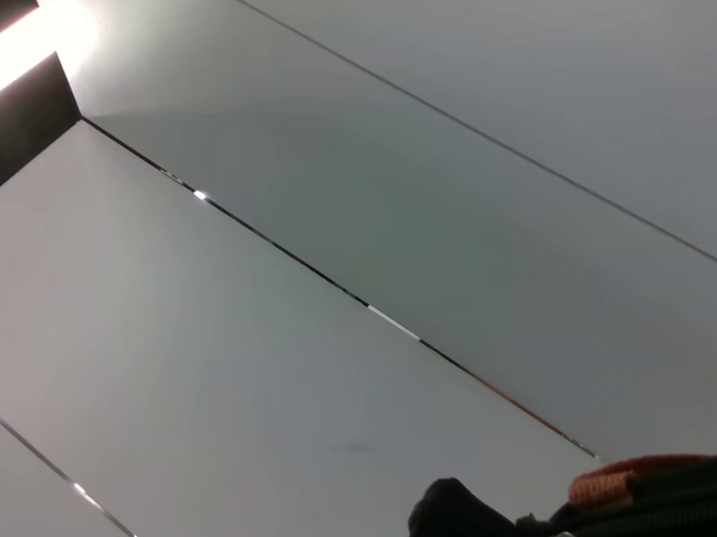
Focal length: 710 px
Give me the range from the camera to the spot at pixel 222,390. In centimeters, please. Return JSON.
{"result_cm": 91.7}
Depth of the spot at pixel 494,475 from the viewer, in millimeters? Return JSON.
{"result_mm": 866}
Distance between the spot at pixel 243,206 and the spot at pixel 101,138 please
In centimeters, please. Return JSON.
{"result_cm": 28.4}
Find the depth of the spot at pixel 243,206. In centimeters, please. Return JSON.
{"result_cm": 99.9}
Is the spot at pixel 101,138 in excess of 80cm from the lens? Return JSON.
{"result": true}
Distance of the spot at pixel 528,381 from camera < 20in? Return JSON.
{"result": false}
